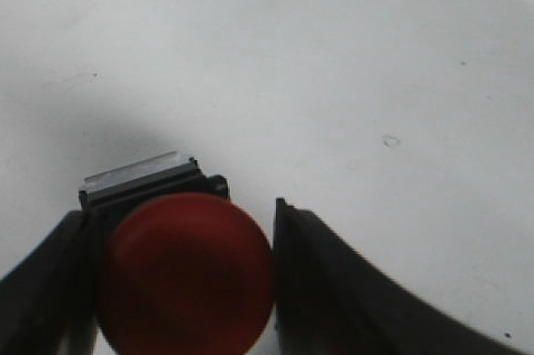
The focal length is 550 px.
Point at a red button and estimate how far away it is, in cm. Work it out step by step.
Location: (186, 291)
Edge pixels: (100, 285), (273, 285)
Size in the image = 273 − 100 = 173 px
Real size ≈ 3.5 cm
Distance from the camera = focal length × real size / size in the image = 550 × 3.5 / 173 = 11.1 cm
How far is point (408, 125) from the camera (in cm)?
28.1
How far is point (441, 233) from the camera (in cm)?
28.6
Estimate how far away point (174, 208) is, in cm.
11.2
